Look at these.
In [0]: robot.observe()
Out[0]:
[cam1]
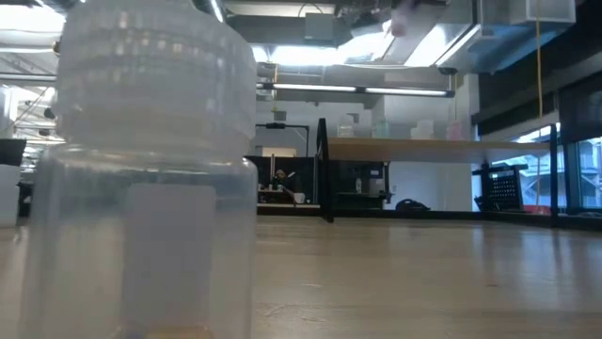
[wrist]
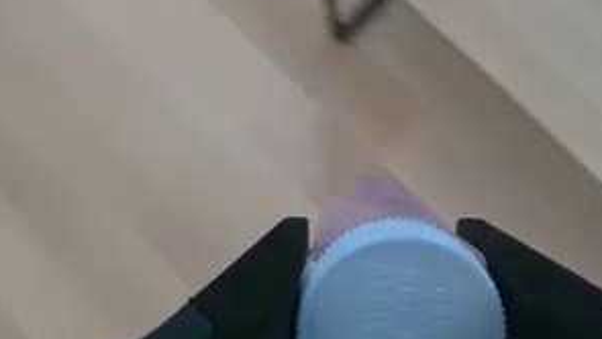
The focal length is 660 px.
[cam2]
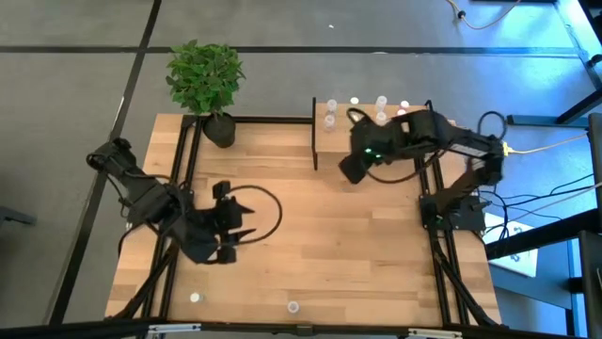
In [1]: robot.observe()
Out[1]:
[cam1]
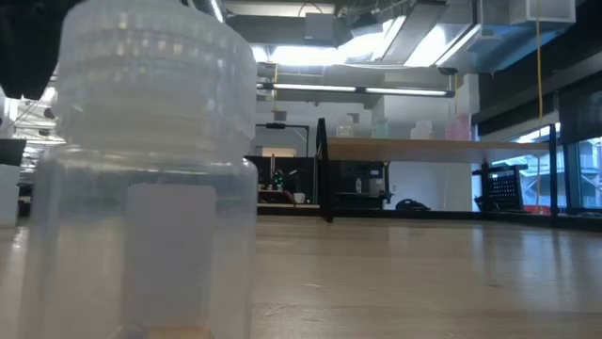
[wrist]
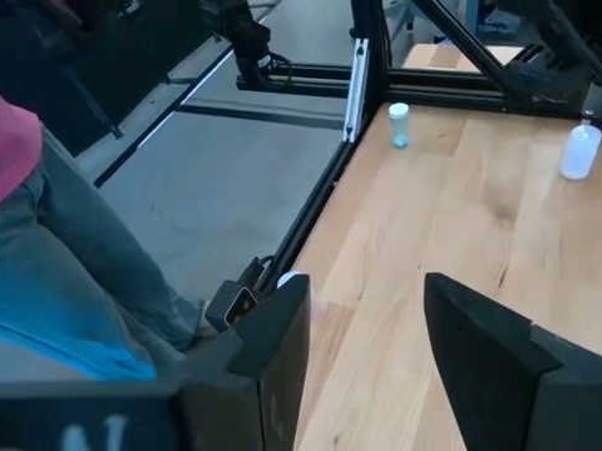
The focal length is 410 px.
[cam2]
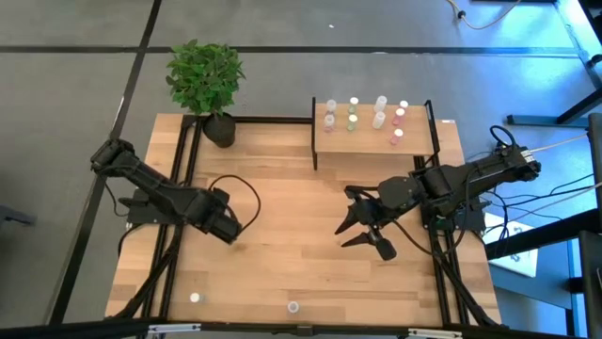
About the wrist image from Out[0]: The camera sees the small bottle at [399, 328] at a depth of 8 cm.
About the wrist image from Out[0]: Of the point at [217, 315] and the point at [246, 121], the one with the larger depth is the point at [246, 121].
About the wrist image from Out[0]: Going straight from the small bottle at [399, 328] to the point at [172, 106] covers 38 cm.
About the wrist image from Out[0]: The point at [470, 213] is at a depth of 42 cm.
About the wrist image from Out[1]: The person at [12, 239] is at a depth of 74 cm.
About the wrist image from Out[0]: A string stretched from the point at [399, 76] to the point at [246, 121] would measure 11 cm.
